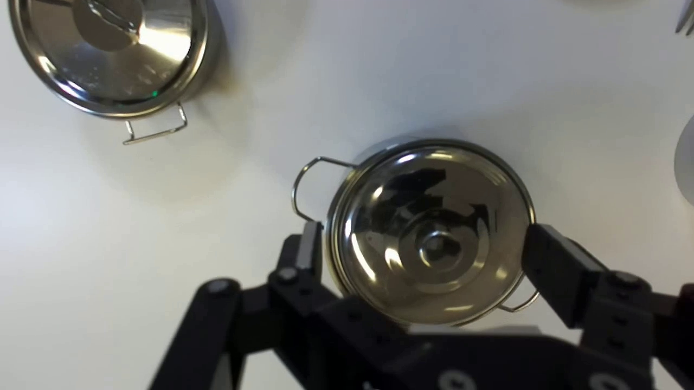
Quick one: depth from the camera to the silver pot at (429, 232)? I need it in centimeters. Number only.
16.9
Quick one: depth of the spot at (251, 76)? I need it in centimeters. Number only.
23.7
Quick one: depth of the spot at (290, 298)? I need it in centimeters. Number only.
11.2
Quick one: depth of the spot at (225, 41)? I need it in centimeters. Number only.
23.4
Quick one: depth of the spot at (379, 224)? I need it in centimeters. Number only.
17.2
